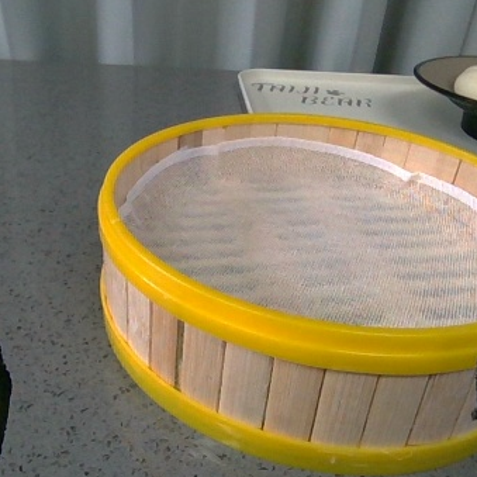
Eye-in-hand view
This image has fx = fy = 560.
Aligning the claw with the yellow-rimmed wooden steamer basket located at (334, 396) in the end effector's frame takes 4.0 cm right and 6.6 cm down.
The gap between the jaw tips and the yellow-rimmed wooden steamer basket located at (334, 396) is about 10.0 cm.
